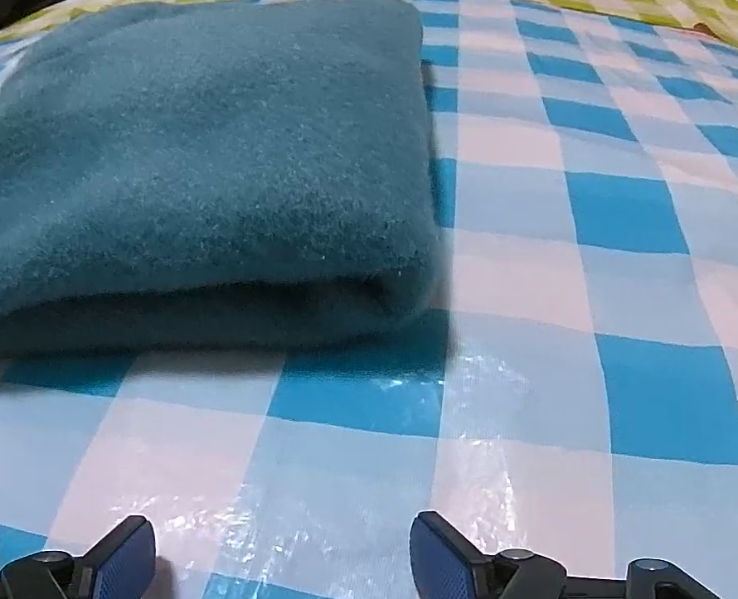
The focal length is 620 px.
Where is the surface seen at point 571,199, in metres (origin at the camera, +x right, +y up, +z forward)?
(0.098, 0.050, 0.287)

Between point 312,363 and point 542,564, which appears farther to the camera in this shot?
point 312,363

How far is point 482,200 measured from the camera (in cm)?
28.4

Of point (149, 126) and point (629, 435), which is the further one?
point (149, 126)

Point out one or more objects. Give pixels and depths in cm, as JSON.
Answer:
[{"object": "folded teal fleece garment", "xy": [184, 179], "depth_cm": 20.0}]

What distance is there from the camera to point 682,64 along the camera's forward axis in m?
0.507

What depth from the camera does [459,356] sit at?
0.693 ft

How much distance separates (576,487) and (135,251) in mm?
153

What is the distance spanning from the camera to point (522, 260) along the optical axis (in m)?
0.252

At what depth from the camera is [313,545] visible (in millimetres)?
159

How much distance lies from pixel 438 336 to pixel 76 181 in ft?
0.482

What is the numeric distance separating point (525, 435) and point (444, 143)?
0.189 meters

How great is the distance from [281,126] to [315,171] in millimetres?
30

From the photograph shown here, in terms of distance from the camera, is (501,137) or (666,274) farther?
(501,137)

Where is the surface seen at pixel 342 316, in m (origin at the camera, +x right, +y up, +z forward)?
(-0.009, -0.006, 0.206)

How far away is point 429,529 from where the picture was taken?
0.390 feet

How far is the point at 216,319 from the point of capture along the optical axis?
0.208 metres

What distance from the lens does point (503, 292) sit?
0.237 m
